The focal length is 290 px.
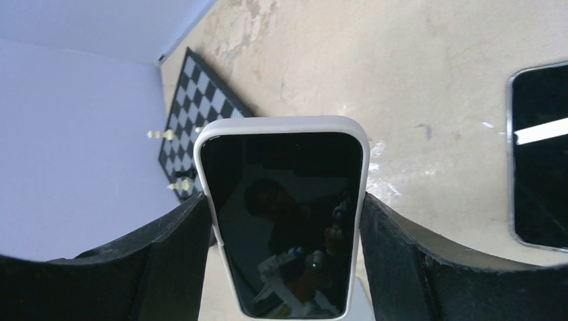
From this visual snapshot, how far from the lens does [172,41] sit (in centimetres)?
73.6

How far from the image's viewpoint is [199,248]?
0.121 meters

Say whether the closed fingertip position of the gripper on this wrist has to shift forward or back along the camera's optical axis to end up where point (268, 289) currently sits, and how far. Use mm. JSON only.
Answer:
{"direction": "forward", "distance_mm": 21}

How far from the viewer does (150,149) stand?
781 mm

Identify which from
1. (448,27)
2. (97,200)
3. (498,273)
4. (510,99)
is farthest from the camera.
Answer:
(97,200)

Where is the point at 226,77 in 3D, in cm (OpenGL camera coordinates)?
(-12.3, 16.8, -56.3)

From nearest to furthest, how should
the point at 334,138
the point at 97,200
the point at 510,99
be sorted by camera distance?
the point at 334,138
the point at 510,99
the point at 97,200

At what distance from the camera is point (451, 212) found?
0.295 meters

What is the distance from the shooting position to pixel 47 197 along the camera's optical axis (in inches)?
24.16

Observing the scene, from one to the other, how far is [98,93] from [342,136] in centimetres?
80.1

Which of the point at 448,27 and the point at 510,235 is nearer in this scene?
the point at 510,235

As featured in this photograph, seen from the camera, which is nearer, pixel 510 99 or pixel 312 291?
pixel 312 291

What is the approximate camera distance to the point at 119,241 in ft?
0.278

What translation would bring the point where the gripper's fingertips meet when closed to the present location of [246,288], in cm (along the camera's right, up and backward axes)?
(-2.3, -4.7, -2.3)

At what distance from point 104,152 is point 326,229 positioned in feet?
2.408

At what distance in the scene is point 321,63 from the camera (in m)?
0.401

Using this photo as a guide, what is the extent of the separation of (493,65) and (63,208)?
79.5 cm

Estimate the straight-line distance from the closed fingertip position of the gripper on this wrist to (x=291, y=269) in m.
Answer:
0.035

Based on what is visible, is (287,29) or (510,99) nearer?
(510,99)

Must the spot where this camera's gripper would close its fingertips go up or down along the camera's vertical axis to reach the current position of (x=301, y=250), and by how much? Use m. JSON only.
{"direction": "down", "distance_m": 0.019}

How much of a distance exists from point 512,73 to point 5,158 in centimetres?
84.1

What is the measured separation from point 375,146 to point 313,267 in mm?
225

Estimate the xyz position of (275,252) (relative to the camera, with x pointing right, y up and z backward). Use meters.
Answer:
(-0.007, -0.047, -0.154)

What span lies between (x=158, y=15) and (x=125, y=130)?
300 millimetres

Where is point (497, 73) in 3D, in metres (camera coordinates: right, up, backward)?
(0.189, 0.083, -0.261)

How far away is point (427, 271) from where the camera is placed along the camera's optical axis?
74 mm

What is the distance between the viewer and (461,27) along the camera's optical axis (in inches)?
11.00
